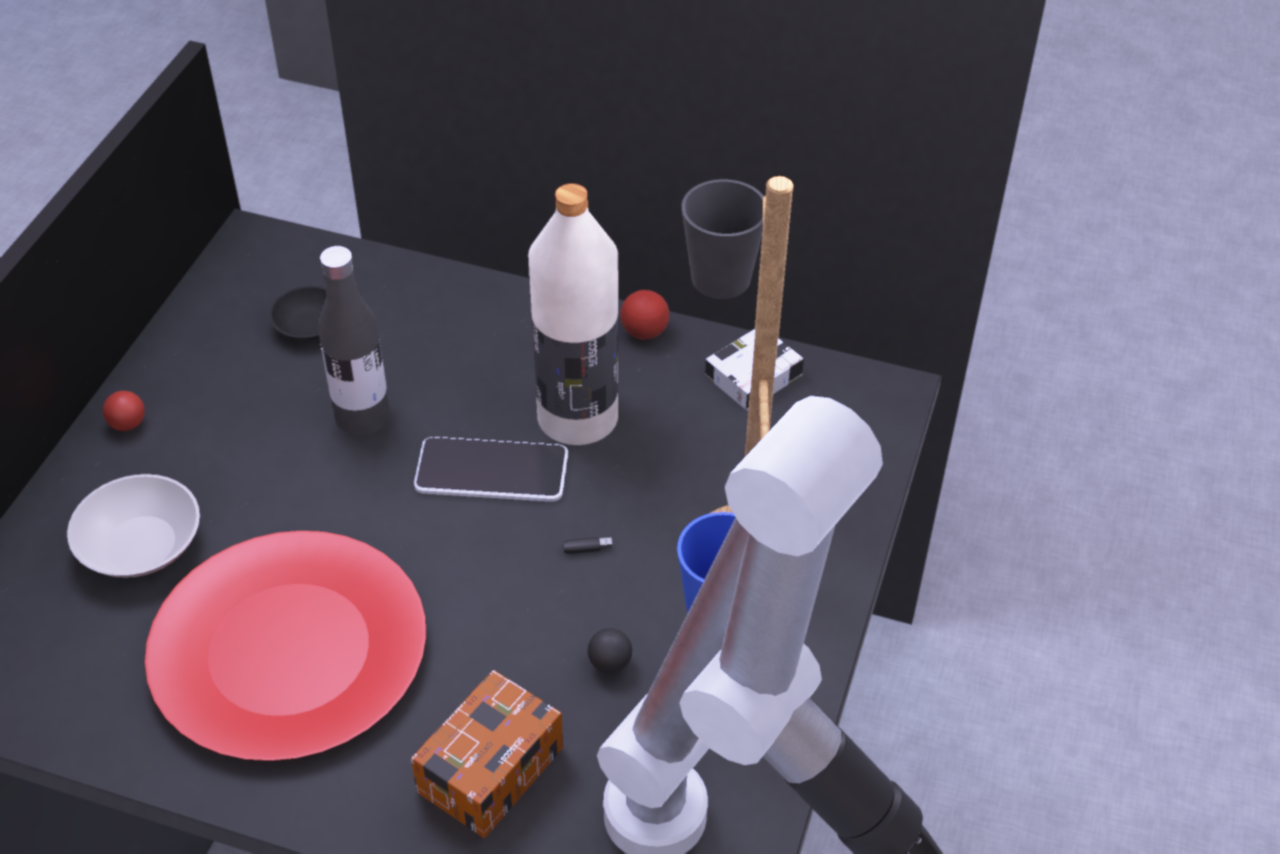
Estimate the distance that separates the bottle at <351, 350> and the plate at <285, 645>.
0.31 meters

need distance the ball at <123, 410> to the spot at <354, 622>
0.37 meters

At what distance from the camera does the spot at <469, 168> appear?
2.36 meters

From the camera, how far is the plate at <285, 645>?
1.65 meters

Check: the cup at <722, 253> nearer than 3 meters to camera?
yes

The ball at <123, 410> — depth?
1.81 meters

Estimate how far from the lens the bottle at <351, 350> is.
1.74 meters

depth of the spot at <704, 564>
1.56 meters

